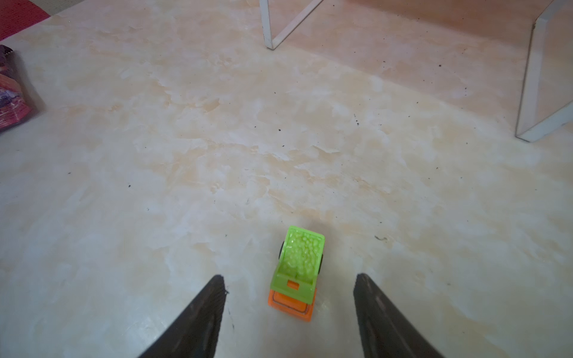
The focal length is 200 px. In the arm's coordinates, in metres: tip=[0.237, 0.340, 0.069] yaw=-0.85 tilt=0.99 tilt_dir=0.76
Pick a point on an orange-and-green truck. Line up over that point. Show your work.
Orange-and-green truck: pixel (302, 257)
Where the gripper would land: (291, 288)
Gap right in the picture ≈ 0.007 m
Gap up in the picture ≈ 0.016 m
Picture right, in the arm's axes = (cos(yaw), sin(yaw)) = (cos(-0.85), sin(-0.85)) = (0.660, -0.751)
Picture up, in the arm's axes = (-sin(yaw), cos(yaw)) = (0.751, 0.660)
Move = gap right * picture right + gap up * picture up = 0.007 * (0.660, -0.751) + 0.016 * (0.751, 0.660) = (0.017, 0.005) m
Goal = tip + move = (0.237, 0.340) + (0.017, 0.005) = (0.254, 0.345) m
Length of the move = sqrt(0.017^2 + 0.005^2) = 0.018 m
Lined up before the move (within 0.02 m)? 0.018 < 0.02, so yes
